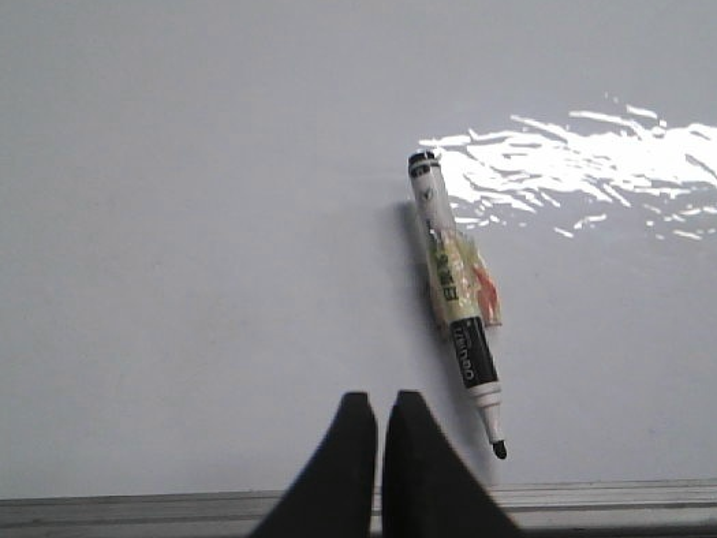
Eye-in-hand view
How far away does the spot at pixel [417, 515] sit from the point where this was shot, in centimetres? ~7.7 centimetres
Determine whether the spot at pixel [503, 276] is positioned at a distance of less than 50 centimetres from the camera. yes
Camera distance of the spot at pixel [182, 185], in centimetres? ~33.8 centimetres
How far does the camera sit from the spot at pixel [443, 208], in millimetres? ~299 millimetres
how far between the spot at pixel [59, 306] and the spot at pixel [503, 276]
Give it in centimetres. ~20.5 centimetres
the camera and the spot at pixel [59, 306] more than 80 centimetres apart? no
